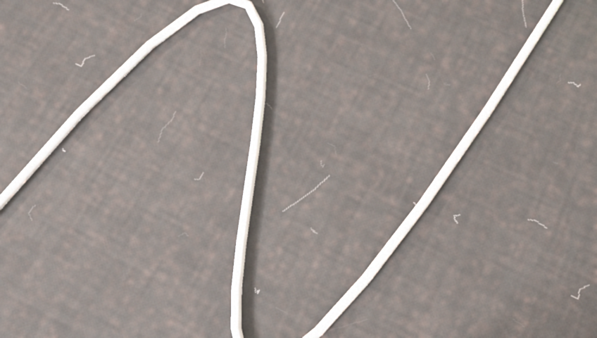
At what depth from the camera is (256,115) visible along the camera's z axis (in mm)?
335

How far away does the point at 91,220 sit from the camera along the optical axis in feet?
1.050

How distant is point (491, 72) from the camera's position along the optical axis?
0.350m

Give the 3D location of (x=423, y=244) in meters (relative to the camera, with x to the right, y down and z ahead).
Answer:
(0.056, 0.034, 0.319)

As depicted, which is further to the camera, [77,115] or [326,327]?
[77,115]

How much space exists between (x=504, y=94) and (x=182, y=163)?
0.159m

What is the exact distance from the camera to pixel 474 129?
0.334 meters

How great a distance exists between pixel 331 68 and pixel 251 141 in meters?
0.056

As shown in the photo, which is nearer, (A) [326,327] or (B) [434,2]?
(A) [326,327]

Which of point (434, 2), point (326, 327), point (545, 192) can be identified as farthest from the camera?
point (434, 2)

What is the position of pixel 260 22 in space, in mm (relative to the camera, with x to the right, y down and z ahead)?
(-19, -73, 353)

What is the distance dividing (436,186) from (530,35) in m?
0.099

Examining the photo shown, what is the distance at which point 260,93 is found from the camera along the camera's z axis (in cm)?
33.9

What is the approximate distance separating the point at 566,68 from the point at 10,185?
27.2 centimetres

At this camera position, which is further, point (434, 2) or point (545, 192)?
point (434, 2)

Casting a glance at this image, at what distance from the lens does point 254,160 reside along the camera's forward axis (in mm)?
327

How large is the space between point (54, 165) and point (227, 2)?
0.118 metres

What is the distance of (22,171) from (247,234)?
107 millimetres

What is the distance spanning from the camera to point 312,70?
349 millimetres

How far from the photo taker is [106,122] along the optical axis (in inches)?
13.27

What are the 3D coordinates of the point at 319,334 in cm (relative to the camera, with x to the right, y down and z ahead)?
(0.9, 7.0, 30.0)

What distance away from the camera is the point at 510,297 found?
31.1 centimetres

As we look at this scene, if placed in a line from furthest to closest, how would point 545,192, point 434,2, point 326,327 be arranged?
point 434,2
point 545,192
point 326,327
